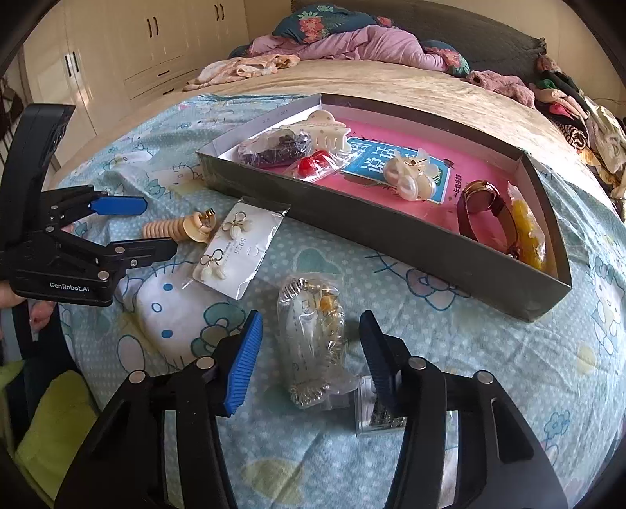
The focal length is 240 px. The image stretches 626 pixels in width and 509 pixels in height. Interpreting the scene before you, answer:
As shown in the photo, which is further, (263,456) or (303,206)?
(303,206)

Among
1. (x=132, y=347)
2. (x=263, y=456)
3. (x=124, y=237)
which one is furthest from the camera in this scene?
(x=124, y=237)

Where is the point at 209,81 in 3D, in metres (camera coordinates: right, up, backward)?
(-0.429, 0.745, -0.751)

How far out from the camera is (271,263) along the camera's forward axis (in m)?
0.148

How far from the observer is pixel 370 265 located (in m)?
0.142

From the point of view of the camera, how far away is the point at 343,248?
15.0 centimetres

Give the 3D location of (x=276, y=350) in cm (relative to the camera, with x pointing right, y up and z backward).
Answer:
(-1.8, -4.9, -11.9)

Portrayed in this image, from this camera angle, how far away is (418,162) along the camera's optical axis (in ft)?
0.539

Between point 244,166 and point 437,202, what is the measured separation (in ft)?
0.502

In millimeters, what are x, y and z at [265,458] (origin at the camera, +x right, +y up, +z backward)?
(-22, -96, -83)

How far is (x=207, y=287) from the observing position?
0.143 m

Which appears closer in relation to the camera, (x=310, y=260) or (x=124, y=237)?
(x=310, y=260)

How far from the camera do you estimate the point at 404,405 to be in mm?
61

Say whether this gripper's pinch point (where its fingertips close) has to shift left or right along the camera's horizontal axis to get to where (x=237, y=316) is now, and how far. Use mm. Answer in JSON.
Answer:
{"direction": "left", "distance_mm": 43}

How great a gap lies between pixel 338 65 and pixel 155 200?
1.035 meters

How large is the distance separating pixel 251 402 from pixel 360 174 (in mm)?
193

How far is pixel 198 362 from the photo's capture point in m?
0.073

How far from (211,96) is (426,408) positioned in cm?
67.7

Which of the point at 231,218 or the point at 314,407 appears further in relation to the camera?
the point at 231,218

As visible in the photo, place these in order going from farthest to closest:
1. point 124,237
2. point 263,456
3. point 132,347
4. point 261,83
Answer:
point 261,83, point 124,237, point 132,347, point 263,456

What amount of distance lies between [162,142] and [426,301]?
43.4 cm

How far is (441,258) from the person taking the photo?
0.398 feet

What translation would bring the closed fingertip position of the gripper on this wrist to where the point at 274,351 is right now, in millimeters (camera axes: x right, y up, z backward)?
(-20, -13, 11)

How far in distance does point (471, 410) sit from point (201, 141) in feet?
1.240

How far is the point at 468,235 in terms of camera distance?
134 mm

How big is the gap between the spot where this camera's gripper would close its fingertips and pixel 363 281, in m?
0.037

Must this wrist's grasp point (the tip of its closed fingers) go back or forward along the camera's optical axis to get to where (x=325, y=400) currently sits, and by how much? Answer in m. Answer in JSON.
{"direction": "back", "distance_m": 0.034}
